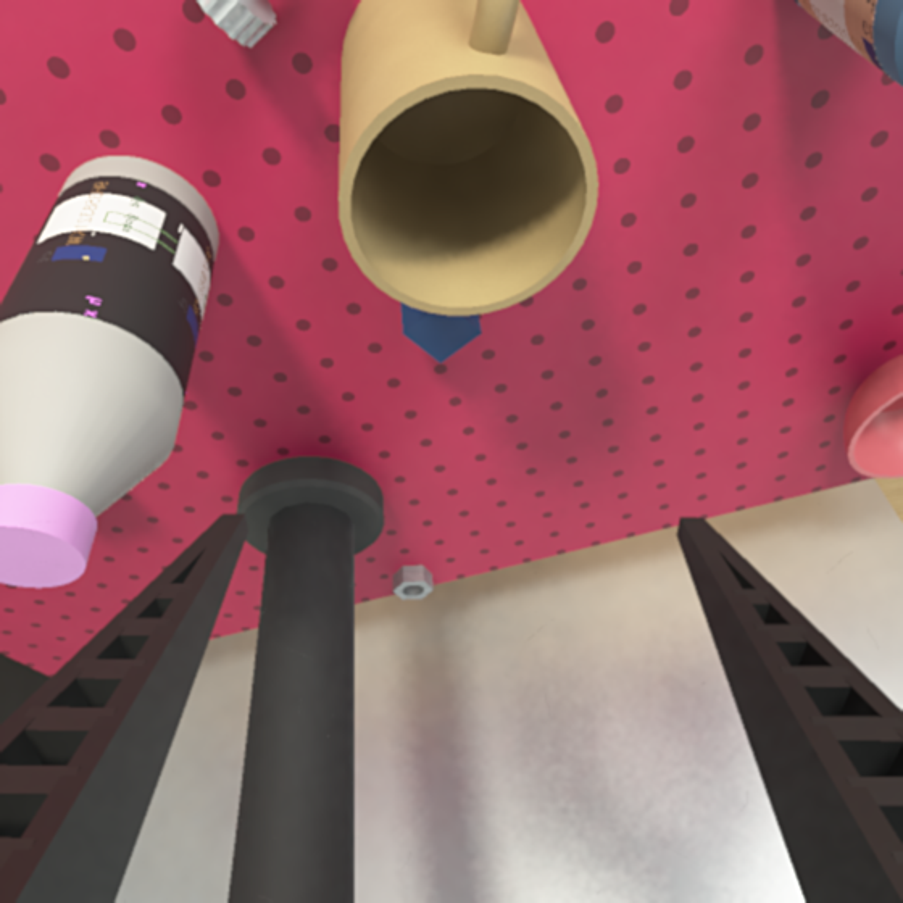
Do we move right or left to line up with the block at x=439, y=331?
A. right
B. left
B
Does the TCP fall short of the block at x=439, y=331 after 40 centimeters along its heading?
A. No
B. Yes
A
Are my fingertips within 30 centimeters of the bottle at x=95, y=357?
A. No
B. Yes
B
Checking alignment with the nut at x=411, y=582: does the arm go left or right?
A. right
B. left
B
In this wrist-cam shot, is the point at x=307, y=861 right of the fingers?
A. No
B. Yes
A
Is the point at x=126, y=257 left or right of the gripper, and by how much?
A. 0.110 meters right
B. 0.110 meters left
B
